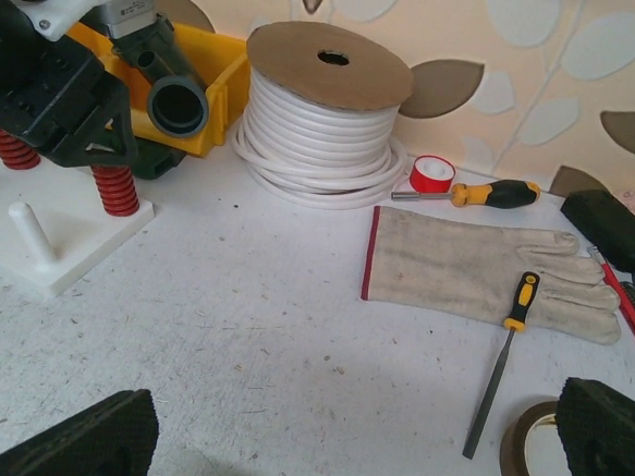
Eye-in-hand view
Operator: What's the remaining forward stroke to the small red spring near (114, 180)?
Robot: 27.2 cm
Operator: In gripper-forward terms, how far away is the white peg stand near (57, 229) from the tips?
Robot: 25.5 cm
Operator: How far do the fingertips need to slide left or right to match up with the small red spring near (114, 180)?
Robot: 20.0 cm to the left
Operator: Give the horizontal offset in the image from the fingertips to the white peg stand near (57, 229).
Robot: 25.1 cm to the left
